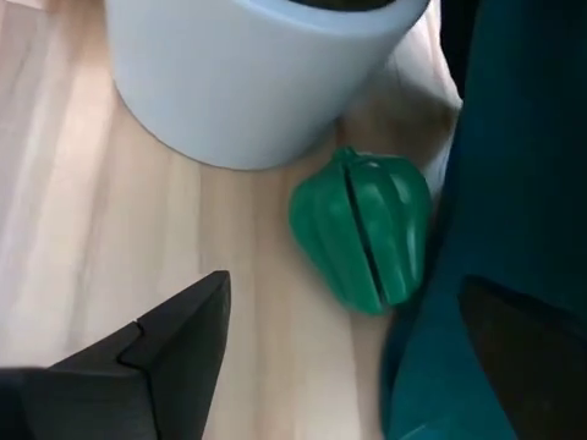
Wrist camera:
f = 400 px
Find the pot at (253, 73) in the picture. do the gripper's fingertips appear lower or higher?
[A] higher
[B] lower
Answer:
B
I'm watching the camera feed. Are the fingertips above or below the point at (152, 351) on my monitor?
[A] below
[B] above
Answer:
B
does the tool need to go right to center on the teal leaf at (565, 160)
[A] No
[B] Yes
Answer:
B
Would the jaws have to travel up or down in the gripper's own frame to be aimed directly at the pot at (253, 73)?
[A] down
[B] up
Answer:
B
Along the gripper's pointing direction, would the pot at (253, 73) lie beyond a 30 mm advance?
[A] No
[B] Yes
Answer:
A
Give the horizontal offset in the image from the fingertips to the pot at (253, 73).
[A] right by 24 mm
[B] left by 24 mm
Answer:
B
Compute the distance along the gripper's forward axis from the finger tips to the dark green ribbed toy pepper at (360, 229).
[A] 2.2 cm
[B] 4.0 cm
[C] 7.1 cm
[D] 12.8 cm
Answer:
A
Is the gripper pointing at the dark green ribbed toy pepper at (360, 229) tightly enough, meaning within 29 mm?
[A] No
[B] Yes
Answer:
B
